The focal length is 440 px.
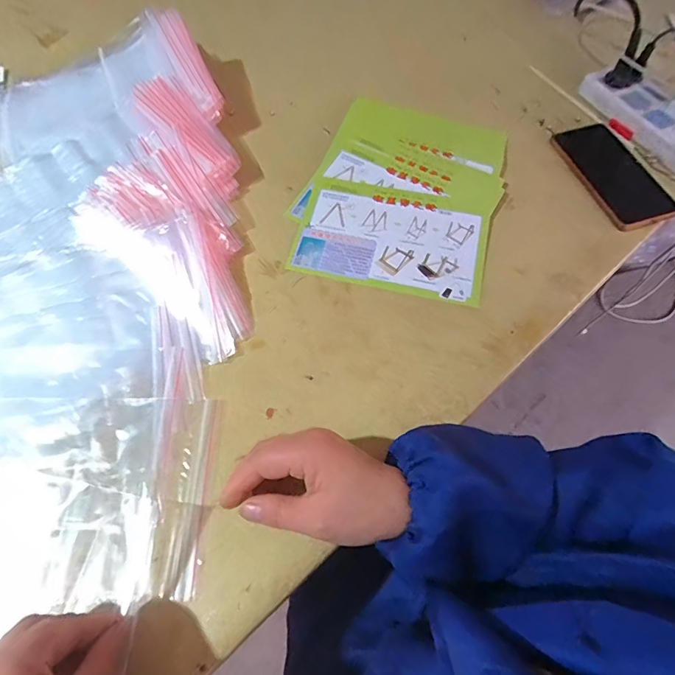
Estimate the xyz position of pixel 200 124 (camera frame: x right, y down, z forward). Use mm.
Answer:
(-160, -250, 513)

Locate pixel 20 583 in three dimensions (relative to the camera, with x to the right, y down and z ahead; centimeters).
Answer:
(-23.8, 18.5, 32.8)

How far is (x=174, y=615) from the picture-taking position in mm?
322

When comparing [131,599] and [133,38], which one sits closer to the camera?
[131,599]

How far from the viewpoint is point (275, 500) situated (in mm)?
304

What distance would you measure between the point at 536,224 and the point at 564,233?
3.2 cm

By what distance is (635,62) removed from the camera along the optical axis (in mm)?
565

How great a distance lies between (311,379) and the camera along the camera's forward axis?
415 millimetres

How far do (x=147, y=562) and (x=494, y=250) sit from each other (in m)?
0.443

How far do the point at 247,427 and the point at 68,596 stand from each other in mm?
176

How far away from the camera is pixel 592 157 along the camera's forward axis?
0.595 metres

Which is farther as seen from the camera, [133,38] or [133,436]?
[133,38]

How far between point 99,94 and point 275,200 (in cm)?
27.9

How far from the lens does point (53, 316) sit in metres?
0.429

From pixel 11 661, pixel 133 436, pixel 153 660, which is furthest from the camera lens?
pixel 133 436

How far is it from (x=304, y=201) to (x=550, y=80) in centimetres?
40.0

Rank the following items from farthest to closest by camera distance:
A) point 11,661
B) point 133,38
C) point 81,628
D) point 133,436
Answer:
point 133,38, point 133,436, point 81,628, point 11,661

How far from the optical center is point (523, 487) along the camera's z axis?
0.303 metres

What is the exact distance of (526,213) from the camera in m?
0.501

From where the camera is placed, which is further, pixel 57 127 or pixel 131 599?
pixel 57 127

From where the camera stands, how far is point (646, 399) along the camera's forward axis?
3.878 ft

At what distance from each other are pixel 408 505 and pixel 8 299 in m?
0.424

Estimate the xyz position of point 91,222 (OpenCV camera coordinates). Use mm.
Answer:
(-262, -122, 466)
